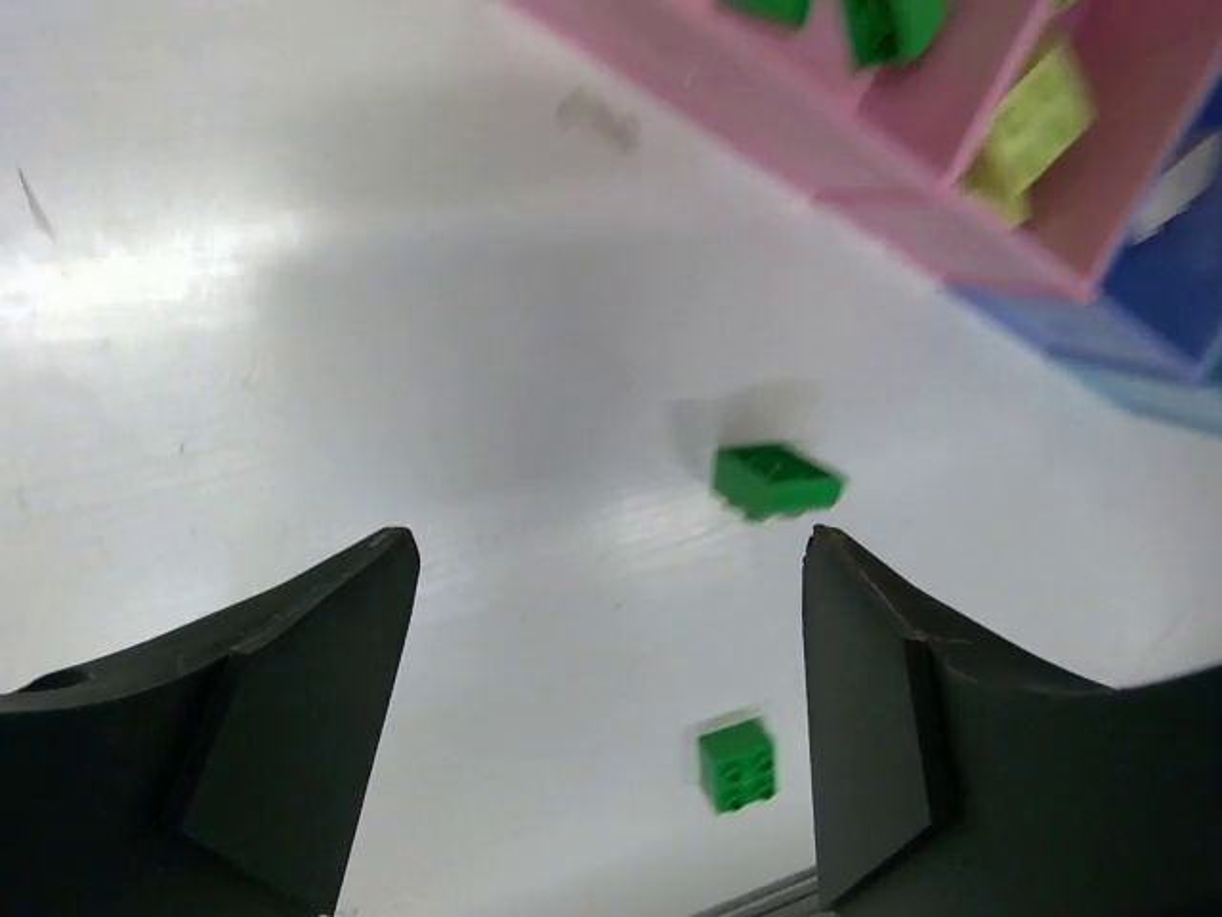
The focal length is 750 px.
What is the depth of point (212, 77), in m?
0.219
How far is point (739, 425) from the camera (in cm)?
31.2
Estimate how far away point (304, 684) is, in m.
0.098
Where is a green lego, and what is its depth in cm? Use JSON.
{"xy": [736, 755], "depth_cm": 34.1}
